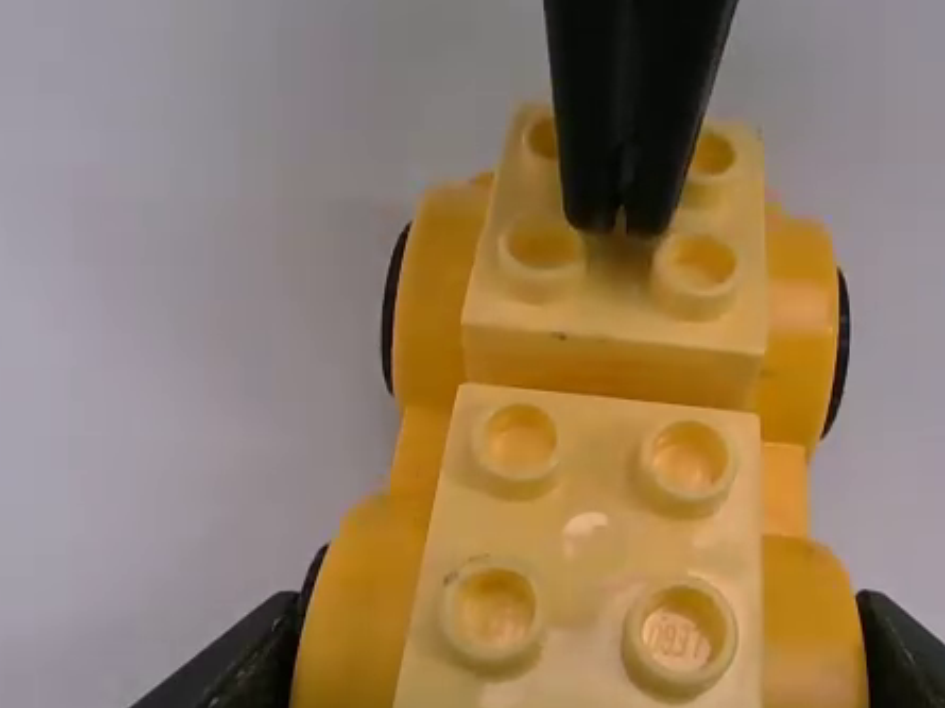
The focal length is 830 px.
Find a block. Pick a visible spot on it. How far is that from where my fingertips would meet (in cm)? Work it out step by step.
Where the fingertips would meet: pixel (566, 643), depth: about 9.5 cm
Block: pixel (578, 700), depth: about 6.9 cm
Forward = object depth - fingertip depth = 6.9 - 9.5 = -2.6 cm
Right of the fingertips: about 0.1 cm
Down from the fingertips: about -0.4 cm
Distance = sqrt(forward^2 + right^2 + down^2) = sqrt((-2.6)^2 + 0.1^2 + (-0.4)^2) = 2.6 cm
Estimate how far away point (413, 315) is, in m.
0.101
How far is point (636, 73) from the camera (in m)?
0.071
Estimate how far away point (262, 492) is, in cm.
12.0
